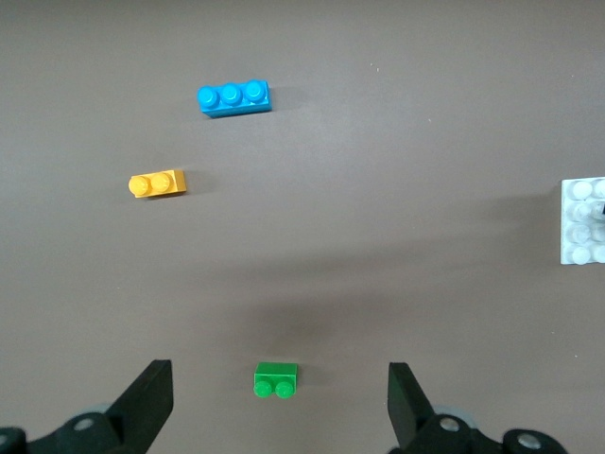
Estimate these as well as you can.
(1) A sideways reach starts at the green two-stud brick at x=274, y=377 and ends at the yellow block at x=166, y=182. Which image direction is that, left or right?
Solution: Left
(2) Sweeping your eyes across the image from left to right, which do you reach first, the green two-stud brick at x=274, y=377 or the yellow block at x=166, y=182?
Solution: The yellow block
